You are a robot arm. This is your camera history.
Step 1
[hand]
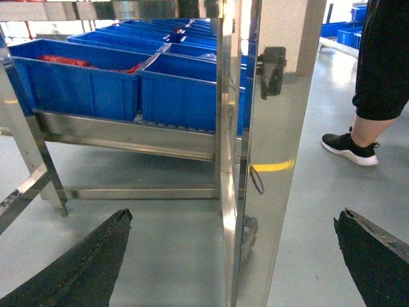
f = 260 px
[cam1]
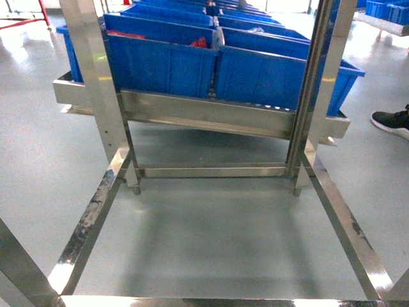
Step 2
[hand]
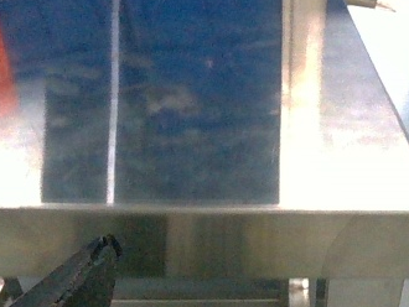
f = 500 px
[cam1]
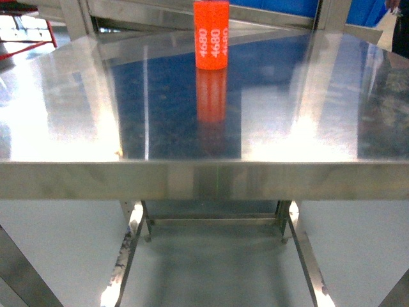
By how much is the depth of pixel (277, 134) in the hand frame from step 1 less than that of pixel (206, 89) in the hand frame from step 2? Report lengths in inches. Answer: 4.2 in
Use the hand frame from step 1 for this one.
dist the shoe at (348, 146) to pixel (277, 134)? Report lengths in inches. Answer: 49.9 in
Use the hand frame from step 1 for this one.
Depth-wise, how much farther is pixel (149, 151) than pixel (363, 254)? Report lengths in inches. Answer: 32.1 in
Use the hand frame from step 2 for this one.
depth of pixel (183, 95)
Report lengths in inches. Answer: 11.4 in
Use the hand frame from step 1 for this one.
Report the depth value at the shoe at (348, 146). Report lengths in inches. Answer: 50.3 in
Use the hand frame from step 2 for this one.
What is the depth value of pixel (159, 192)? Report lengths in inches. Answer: 8.4 in
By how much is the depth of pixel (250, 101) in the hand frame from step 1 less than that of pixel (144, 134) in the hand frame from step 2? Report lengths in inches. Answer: 3.0 in
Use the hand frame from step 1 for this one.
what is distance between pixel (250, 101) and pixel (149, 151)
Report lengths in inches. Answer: 29.8 in
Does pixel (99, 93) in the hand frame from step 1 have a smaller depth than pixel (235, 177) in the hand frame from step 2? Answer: no
